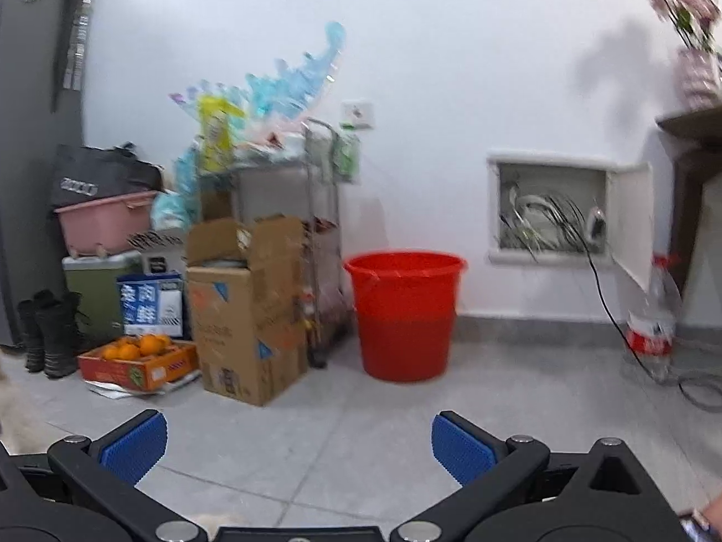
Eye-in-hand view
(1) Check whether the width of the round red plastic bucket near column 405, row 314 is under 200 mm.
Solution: nope
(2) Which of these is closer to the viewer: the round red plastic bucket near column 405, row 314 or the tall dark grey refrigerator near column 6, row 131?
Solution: round red plastic bucket
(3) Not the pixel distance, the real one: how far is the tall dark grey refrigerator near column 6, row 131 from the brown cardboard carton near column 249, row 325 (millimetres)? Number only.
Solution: 1269
